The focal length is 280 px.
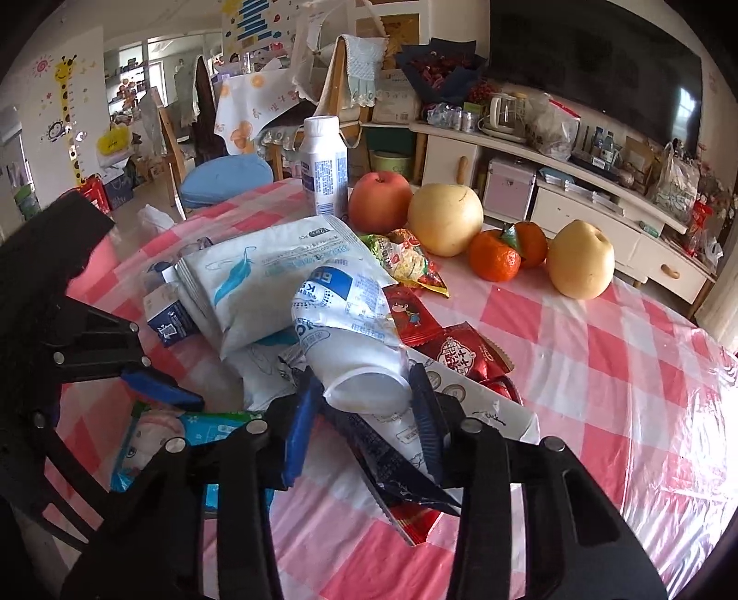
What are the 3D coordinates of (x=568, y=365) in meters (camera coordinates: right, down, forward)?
(0.167, 0.053, 0.184)

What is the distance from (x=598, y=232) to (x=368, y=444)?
29.4 cm

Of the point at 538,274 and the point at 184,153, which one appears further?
the point at 184,153

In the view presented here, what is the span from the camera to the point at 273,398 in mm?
162

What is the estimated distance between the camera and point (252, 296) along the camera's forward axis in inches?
6.69

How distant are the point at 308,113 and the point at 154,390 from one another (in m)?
1.507

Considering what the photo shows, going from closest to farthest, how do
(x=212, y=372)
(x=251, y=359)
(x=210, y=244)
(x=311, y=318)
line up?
(x=311, y=318) < (x=251, y=359) < (x=212, y=372) < (x=210, y=244)

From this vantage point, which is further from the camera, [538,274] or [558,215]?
[558,215]

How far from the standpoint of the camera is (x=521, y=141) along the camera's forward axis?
3.183 ft

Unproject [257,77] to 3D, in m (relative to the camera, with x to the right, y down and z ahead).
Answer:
(-0.511, -1.061, 0.957)

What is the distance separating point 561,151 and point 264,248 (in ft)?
4.082

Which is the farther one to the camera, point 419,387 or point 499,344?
point 499,344

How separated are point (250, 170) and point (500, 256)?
26.65 inches

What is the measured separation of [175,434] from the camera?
0.124m

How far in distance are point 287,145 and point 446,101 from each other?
830 mm

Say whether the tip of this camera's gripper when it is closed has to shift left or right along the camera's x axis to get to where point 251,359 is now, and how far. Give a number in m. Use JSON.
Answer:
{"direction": "left", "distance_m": 0.070}

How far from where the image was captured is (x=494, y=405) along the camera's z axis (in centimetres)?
10.3

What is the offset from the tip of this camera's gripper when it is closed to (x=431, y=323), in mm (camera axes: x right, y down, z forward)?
(43, -22, 57)

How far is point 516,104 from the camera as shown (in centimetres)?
92.0

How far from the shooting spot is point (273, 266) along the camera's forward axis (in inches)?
7.55

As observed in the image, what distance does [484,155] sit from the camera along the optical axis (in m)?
1.096

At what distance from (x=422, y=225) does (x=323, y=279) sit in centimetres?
17.1

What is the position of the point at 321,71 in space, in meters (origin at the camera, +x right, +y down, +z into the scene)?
(-0.226, -1.193, 1.100)

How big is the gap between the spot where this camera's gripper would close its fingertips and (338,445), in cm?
5.5

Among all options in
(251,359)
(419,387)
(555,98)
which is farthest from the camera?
(555,98)

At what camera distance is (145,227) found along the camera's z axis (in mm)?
392

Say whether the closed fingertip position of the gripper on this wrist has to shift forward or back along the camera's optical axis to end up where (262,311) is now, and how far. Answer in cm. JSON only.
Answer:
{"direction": "forward", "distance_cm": 3.4}
